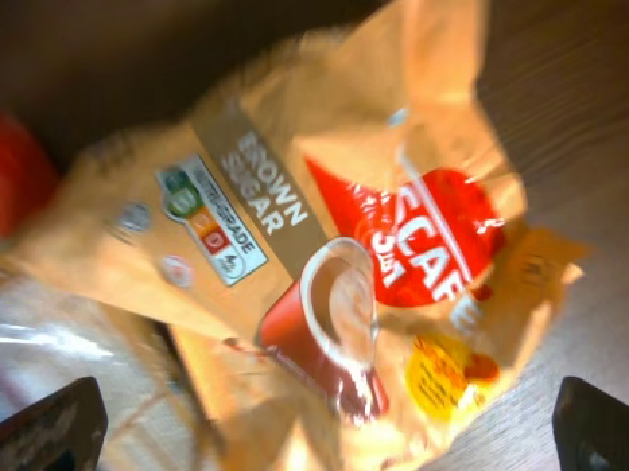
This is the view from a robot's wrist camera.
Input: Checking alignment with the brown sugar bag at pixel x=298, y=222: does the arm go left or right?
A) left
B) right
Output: A)
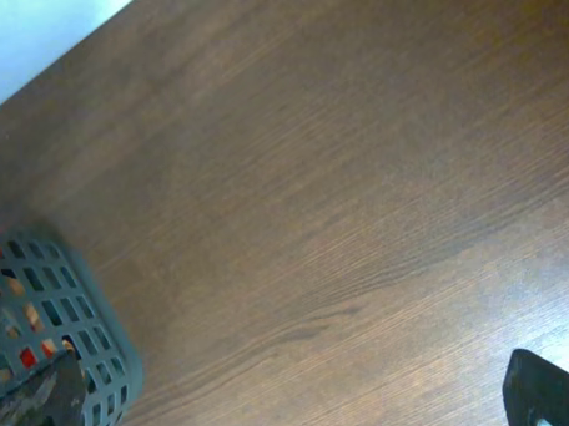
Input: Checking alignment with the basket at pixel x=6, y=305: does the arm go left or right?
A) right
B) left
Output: B)
